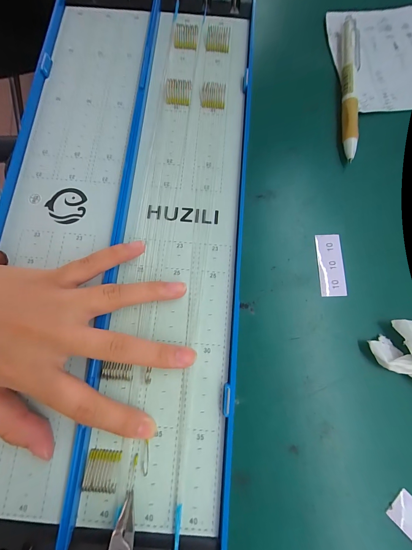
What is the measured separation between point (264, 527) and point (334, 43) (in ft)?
1.23

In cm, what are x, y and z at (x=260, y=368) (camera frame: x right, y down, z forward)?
(3.7, 6.2, 17.2)

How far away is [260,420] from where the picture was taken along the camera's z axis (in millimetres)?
163

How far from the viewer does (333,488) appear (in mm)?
155

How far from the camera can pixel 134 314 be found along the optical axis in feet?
0.57

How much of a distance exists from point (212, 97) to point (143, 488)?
0.28 m

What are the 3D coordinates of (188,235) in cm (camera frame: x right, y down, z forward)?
(-1.2, -2.8, 18.7)

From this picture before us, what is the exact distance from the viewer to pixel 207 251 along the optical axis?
18.5 cm

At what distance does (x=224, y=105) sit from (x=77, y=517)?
0.978ft

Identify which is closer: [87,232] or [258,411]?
[258,411]

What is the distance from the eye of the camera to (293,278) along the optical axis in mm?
186

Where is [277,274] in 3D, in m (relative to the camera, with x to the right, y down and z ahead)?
(0.052, 0.000, 0.187)

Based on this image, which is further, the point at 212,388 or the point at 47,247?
the point at 47,247

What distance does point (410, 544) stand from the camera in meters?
0.15

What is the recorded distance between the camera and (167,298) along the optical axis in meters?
0.17

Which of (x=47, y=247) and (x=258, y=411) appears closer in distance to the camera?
(x=258, y=411)

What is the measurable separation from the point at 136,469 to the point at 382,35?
1.315 ft

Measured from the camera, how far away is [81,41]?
0.23m

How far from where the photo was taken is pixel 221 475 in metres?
0.15

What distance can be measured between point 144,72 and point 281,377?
10.04 inches

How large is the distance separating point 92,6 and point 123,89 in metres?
0.10
